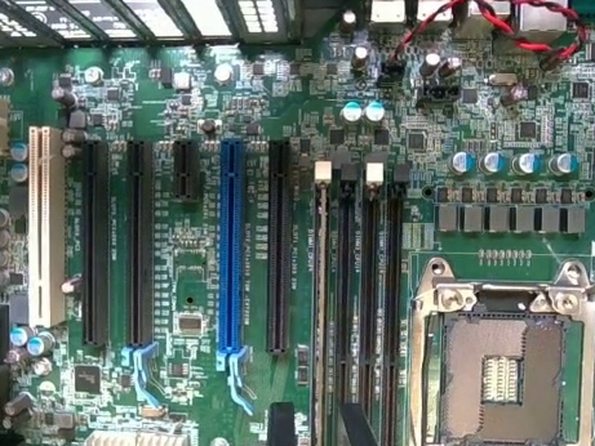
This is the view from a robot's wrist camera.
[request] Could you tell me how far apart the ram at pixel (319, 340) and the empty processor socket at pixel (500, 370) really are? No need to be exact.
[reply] 8 centimeters
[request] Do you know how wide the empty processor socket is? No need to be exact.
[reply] 5 centimeters
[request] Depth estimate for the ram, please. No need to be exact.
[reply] 22 centimeters
